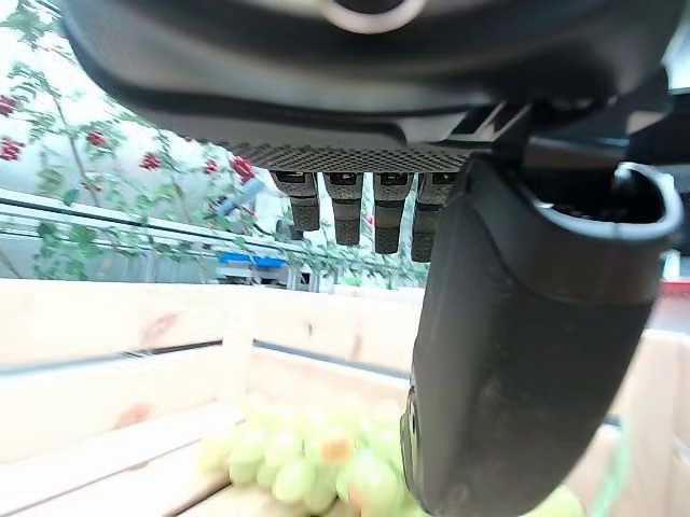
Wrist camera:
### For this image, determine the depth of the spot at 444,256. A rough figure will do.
7 cm from the camera.

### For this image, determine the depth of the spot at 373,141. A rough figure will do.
6 cm from the camera.

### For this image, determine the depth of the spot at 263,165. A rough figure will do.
9 cm from the camera.

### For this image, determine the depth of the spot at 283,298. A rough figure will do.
40 cm from the camera.

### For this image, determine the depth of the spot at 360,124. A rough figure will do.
6 cm from the camera.

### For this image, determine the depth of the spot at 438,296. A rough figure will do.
7 cm from the camera.

